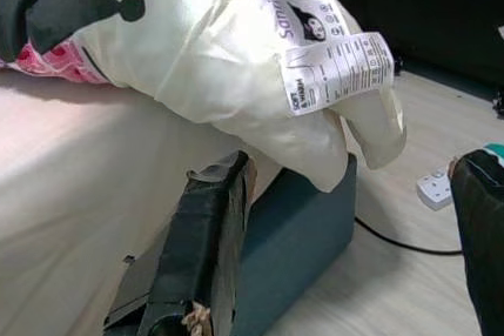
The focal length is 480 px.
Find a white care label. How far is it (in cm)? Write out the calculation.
Location: (334, 71)
Edge pixels: (331, 40), (344, 97)
Span in the image = √((344 − 331)² + (97 − 40)²) = 58 px
Real span ≈ 4.6 cm
Depth = focal length × real span / span in the image = 480 × 4.6 / 58 = 38.1 cm
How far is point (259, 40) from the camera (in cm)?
34.5
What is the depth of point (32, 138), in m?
0.37
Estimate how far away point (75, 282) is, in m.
0.37
